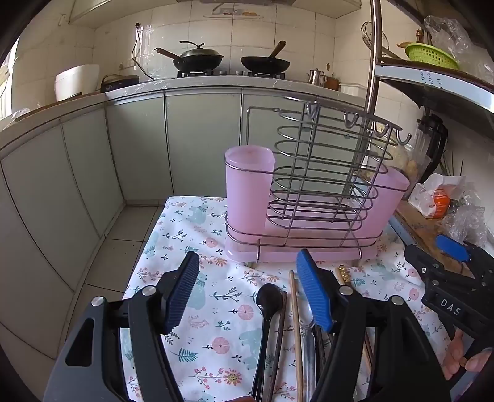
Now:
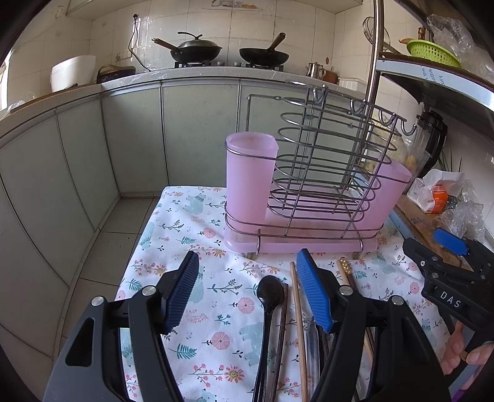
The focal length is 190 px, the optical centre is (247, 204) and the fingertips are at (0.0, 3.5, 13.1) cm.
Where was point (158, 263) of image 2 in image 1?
[162, 271]
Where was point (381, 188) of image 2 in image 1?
[379, 197]
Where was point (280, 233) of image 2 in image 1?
[279, 242]
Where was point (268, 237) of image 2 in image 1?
[268, 246]
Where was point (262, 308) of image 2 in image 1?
[261, 315]
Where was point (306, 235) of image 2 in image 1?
[304, 244]
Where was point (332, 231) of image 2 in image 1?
[331, 240]
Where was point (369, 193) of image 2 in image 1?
[366, 202]
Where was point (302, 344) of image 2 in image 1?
[299, 349]
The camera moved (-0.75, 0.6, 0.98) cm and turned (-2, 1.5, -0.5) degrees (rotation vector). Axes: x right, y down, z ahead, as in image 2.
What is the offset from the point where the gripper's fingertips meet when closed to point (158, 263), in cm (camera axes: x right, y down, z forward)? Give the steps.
Same point in image 1: (162, 271)
Lens distortion: too large to triangulate
Estimated depth ~ 24.9 cm
Right of the camera ~ -13.2 cm
Down from the camera ~ 8.7 cm
Offset = (right, down, depth) - fingertips = (-13.2, 8.7, 24.9) - (0.0, 3.5, 13.1) = (-13.2, 5.2, 11.8) cm
Is that point where the fingertips would close? no
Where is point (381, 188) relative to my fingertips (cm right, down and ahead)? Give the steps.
Same point in image 1: (379, 197)
Lens distortion: too large to triangulate
Estimated depth ~ 22.1 cm
Right of the camera ~ 19.2 cm
Down from the camera ~ -2.2 cm
Offset = (right, down, depth) - fingertips = (19.2, -2.2, 22.1) - (0.0, 3.5, 13.1) = (19.2, -5.7, 9.0) cm
Is that point where the fingertips would close? no
